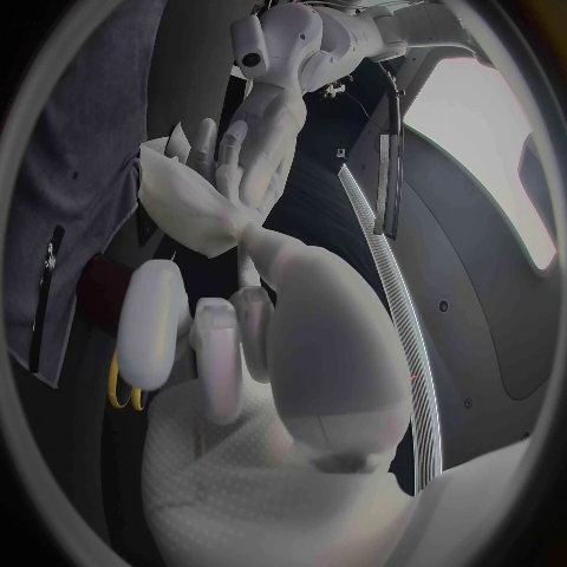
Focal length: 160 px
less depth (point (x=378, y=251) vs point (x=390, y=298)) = point (x=390, y=298)
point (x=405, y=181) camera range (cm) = 128
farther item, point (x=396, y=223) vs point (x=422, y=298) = point (x=422, y=298)
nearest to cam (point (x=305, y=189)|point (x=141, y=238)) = point (x=141, y=238)
